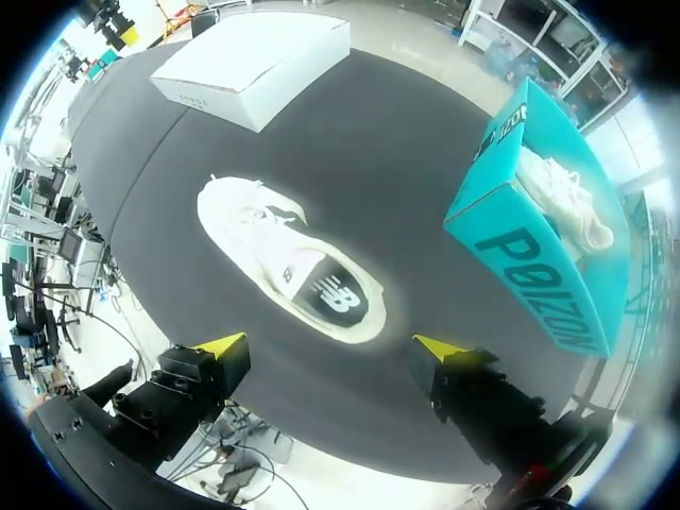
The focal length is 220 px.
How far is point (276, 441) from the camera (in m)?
0.75
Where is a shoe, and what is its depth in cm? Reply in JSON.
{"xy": [260, 228], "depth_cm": 21.9}
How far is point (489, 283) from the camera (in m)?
0.28
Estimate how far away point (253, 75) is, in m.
0.23
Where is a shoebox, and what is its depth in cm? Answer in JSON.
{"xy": [490, 220], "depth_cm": 19.9}
